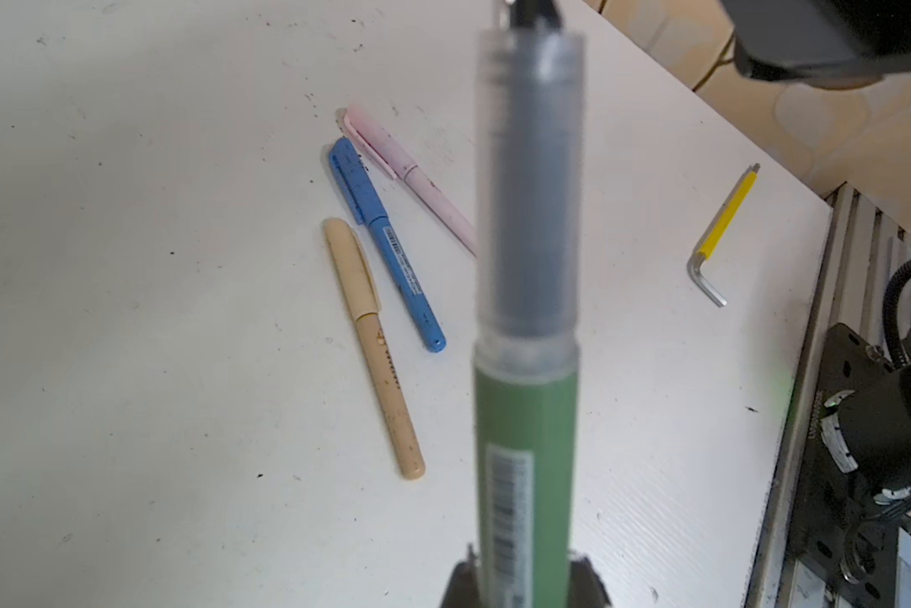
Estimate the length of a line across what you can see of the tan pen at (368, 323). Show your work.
Physical span ≈ 13.8 cm
Endpoints: (336, 219), (416, 478)
Apparent span = √((416 − 336)² + (478 − 219)²) = 271 px
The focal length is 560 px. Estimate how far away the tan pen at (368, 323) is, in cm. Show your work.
Distance from the camera = focal length × physical span / apparent span = 560 × 13.8 / 271 = 28.5 cm
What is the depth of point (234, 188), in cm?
30.8
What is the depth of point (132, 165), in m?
0.292
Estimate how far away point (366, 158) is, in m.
0.357
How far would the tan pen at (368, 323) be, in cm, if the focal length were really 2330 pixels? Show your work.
Distance from the camera = focal length × physical span / apparent span = 2330 × 13.8 / 271 = 118.6 cm
